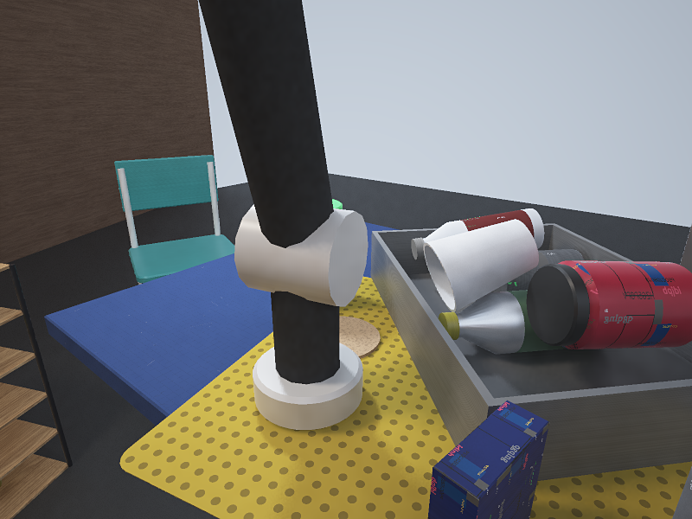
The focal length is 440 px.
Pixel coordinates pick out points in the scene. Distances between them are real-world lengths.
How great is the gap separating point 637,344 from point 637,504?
142 mm

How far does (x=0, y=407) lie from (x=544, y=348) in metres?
1.477

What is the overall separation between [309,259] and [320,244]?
14 mm

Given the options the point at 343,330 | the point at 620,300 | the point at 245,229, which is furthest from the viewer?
the point at 343,330

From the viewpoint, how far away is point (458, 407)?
13.90 inches

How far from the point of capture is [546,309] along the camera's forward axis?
0.413m

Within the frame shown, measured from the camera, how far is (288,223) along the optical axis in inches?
12.62

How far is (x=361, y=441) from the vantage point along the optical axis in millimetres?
368

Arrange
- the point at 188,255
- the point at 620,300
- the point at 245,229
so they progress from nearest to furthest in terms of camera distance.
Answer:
1. the point at 245,229
2. the point at 620,300
3. the point at 188,255

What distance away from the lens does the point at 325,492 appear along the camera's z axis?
0.321 meters

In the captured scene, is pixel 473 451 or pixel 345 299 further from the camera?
pixel 345 299

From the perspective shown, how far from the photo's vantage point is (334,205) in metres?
0.564

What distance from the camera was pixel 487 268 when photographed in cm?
44.6

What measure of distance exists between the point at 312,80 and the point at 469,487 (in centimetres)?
25.5

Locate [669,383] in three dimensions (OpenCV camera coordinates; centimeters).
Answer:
(23.7, 9.1, 32.1)

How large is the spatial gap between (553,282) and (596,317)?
4.7 cm

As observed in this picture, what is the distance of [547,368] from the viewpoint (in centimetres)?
46.1

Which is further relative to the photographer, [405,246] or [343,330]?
[405,246]

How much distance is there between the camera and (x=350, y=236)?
34.9 centimetres

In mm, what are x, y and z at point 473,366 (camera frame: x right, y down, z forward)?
(135, 113, 463)

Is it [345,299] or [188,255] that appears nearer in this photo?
[345,299]

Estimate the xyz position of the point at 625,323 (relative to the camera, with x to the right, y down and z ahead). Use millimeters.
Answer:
(241, 56, 378)

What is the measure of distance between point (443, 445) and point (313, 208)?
0.729 ft
